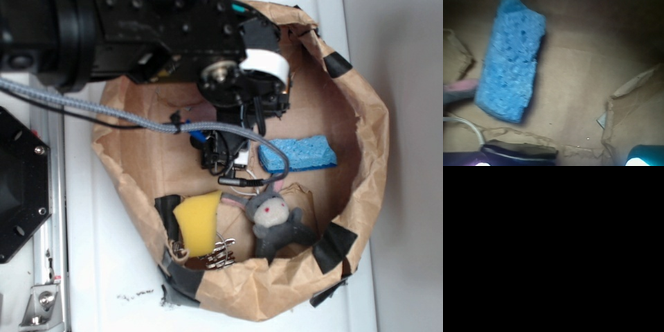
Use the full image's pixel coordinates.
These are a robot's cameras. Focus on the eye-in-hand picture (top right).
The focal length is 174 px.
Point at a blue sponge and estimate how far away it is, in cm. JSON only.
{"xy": [511, 58], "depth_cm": 9.4}
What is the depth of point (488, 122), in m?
0.109
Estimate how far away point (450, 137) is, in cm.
10.6
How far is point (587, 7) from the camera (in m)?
0.110
